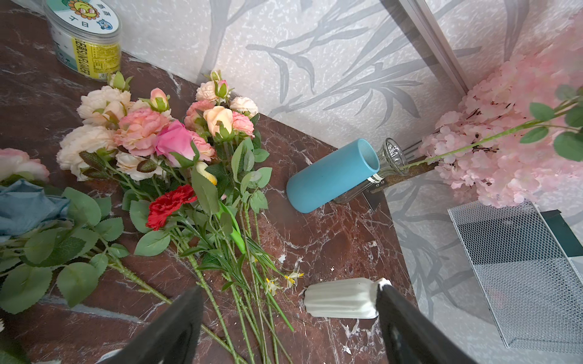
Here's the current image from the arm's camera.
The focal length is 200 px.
> If the jar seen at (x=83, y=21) were slid sideways to the farther side edge of the photo, which edge would it reach, left or right?
Right.
> If someone said the blue vase is to the right of the red carnation in this photo, would they be wrong?
No.
> Assuming grippers parked at each side edge of the image and the closer one picks things up, will the right gripper pick up the jar?
No.
> Compared with the red carnation, which side edge of the frame is the blue vase closer to, right or left?
Right.
> After exchanging the positions of the red carnation and the blue vase, would the camera see the blue vase as the more distant of the two?
No.
